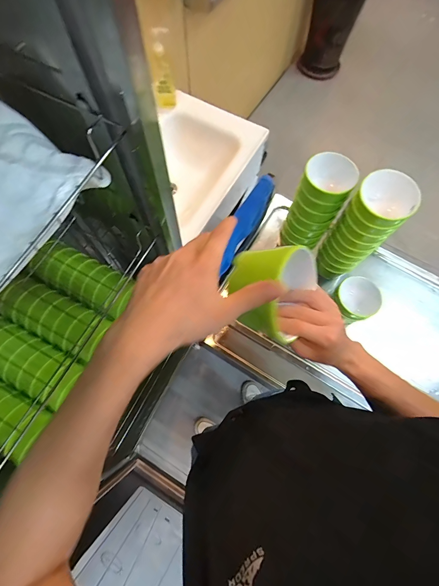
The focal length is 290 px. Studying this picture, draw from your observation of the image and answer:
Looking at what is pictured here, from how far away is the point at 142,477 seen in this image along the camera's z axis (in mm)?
1094

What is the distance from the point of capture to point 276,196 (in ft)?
3.015

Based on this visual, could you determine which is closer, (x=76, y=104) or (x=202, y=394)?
(x=76, y=104)

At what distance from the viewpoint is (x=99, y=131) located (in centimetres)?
36.4

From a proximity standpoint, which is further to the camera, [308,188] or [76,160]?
[308,188]

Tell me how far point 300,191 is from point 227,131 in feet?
1.763

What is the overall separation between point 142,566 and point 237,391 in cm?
83.1

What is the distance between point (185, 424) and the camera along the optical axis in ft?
4.428

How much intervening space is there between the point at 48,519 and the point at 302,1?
2.464 m

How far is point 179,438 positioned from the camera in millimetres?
1323

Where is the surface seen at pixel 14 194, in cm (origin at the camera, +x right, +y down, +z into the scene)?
(-24.1, -11.5, 34.1)

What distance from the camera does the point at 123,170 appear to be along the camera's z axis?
1.380 feet

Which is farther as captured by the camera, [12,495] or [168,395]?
[168,395]

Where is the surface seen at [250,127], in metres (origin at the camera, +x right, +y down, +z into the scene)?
(0.104, -0.553, 0.970)

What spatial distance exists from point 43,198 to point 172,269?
21.1cm

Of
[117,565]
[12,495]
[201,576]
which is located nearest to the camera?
[12,495]

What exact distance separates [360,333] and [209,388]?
77.1 centimetres

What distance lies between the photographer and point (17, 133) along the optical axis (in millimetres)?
358

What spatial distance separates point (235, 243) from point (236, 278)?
0.468 metres

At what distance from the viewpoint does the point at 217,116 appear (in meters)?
0.998

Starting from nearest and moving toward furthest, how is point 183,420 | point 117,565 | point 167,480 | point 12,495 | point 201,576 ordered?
point 12,495 → point 201,576 → point 117,565 → point 167,480 → point 183,420

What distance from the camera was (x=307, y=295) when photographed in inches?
14.31

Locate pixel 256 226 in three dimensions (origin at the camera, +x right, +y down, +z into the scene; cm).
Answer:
(10.4, -18.7, 81.5)
